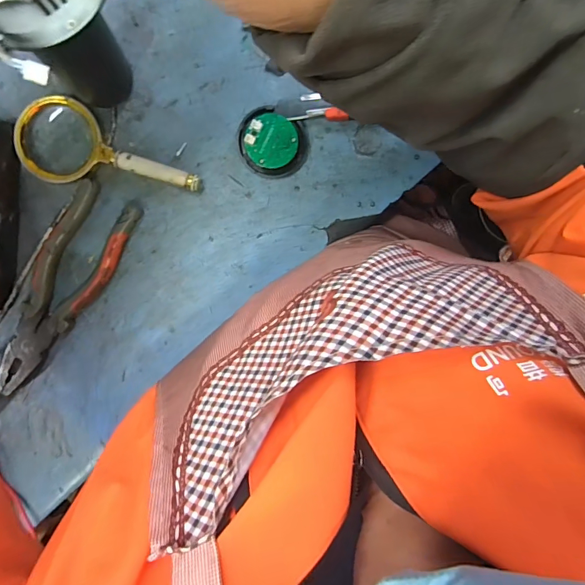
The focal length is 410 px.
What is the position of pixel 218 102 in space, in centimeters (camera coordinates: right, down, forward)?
(-6.4, -16.5, 35.5)

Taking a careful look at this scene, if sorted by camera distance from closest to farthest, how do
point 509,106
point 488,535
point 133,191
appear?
point 488,535, point 509,106, point 133,191

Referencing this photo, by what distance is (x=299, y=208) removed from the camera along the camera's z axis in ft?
1.216

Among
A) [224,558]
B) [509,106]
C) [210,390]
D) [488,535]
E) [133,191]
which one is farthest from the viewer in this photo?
[133,191]

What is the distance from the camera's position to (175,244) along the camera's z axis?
0.369m

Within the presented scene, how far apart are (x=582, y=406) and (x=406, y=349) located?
69 millimetres

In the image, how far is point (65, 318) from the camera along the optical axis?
1.183ft

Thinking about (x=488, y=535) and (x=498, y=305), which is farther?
(x=498, y=305)

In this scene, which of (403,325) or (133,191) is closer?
(403,325)

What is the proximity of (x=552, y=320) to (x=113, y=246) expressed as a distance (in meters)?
0.321

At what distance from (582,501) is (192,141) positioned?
1.144 ft

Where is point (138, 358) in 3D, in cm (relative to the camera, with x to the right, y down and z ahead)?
(-14.1, 5.9, 38.1)

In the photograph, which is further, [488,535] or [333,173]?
[333,173]

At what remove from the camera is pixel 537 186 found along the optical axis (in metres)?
0.258

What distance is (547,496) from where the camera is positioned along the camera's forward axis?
14.5 centimetres

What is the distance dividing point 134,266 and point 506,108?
0.305 m

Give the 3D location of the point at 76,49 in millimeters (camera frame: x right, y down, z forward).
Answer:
(-141, -158, 268)

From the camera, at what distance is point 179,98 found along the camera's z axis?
1.152 ft

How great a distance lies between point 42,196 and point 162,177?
0.109 meters

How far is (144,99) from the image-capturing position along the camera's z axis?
0.351m

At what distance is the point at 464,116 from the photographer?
20.7 centimetres

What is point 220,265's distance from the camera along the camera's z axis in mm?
372

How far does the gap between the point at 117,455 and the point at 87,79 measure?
0.883 feet
